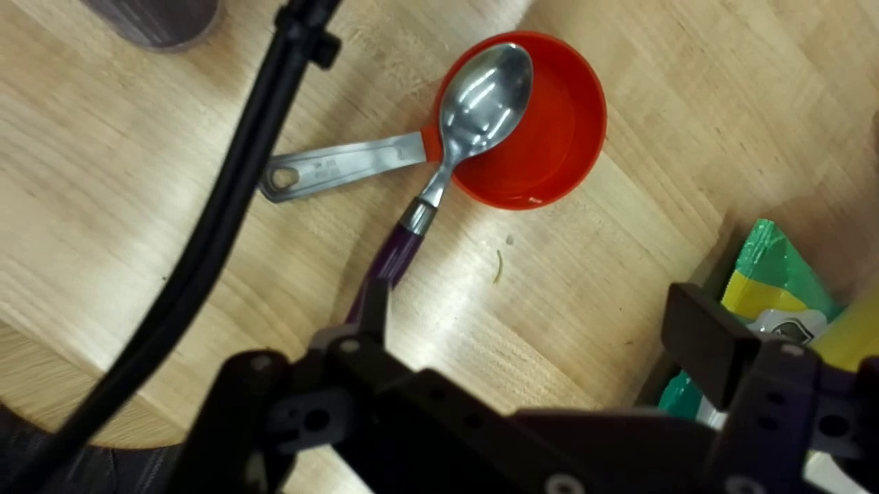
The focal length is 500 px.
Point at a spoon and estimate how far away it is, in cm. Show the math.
Pixel: (486, 95)
Endpoints: (360, 288), (521, 47)
Span in the image = √((521 − 360)² + (288 − 47)²) = 290 px
Real span ≈ 11.9 cm
Distance = focal length × real span ÷ span in the image = 500 × 11.9 ÷ 290 = 20.5 cm
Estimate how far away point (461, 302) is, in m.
0.260
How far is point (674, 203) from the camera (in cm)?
28.6
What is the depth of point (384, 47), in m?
0.234
